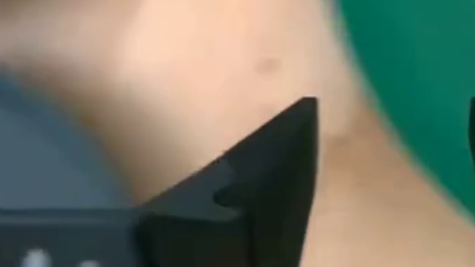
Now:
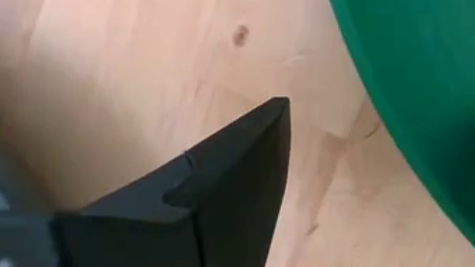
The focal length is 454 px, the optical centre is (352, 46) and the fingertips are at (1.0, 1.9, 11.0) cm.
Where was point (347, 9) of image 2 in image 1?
[349, 33]
